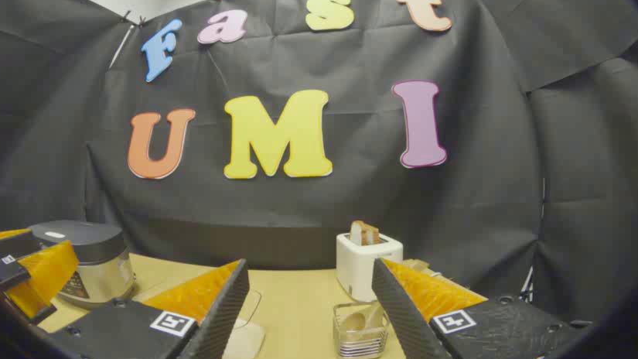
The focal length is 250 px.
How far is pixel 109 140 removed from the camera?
33.25 inches

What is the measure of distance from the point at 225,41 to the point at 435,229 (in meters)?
1.110

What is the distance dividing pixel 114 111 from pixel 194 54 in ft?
1.622

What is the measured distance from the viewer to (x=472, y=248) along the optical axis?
2.218ft

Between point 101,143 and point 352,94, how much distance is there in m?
1.126

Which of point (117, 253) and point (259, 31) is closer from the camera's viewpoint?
point (117, 253)

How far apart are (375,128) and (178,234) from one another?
30.63 inches

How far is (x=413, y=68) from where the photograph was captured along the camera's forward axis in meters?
0.738

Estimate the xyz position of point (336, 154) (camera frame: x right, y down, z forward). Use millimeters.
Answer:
(52, -86, 758)

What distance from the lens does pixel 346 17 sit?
0.799 metres

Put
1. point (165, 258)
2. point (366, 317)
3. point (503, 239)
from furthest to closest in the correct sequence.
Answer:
point (165, 258) → point (503, 239) → point (366, 317)

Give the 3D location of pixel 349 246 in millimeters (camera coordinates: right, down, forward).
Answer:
(74, 176, 573)

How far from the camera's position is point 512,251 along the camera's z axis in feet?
1.994

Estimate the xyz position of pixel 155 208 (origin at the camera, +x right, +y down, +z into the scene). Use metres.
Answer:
(-0.599, 0.128, 0.793)

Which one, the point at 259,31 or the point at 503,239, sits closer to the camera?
the point at 503,239

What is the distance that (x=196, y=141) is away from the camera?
80.9 centimetres

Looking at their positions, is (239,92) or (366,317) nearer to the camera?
(366,317)

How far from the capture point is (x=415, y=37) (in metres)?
0.740

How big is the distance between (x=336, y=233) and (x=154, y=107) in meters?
0.896

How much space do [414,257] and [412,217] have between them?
15.0 cm

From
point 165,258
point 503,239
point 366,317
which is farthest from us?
point 165,258

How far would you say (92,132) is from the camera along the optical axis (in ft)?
2.742

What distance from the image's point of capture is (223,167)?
792 mm
